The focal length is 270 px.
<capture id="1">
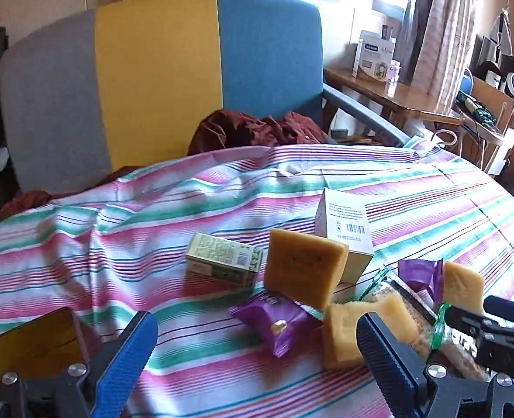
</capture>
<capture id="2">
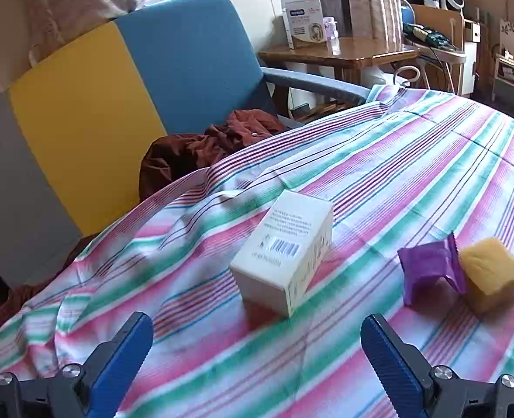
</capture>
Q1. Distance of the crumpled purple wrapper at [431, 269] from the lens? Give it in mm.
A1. I'd say 181 millimeters.

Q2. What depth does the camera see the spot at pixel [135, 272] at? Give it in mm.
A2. Its depth is about 264 millimeters.

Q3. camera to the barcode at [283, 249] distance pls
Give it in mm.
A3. About 204 millimeters from the camera.

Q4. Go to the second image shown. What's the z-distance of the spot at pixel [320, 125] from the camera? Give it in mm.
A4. Approximately 423 millimeters.

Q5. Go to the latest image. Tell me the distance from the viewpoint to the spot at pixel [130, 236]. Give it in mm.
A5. It's roughly 345 millimeters from the lens.

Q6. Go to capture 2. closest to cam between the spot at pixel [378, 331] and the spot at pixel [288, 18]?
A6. Closer: the spot at pixel [378, 331]

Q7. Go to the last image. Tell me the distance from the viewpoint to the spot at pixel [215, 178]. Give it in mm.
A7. I'd say 338 millimeters.

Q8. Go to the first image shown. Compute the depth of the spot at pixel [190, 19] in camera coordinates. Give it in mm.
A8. 645 millimeters.

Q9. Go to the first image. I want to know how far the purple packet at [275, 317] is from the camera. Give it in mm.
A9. 205 millimeters.

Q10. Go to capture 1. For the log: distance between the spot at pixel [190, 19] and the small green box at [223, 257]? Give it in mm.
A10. approx 758 millimeters

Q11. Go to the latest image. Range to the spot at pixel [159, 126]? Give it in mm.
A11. It's roughly 724 millimeters from the lens.

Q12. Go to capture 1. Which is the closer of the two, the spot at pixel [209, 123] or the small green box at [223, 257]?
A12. The small green box at [223, 257], it seems.

